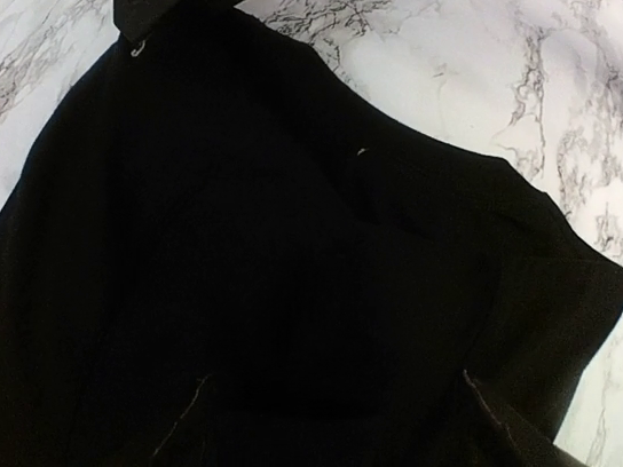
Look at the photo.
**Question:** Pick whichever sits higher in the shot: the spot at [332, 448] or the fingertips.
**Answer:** The fingertips are higher in the shot.

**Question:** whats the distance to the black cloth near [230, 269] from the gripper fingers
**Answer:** Around 68 millimeters, I'd say.

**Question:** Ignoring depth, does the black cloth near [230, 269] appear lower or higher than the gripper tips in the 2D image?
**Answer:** The black cloth near [230, 269] is higher in the 2D image.

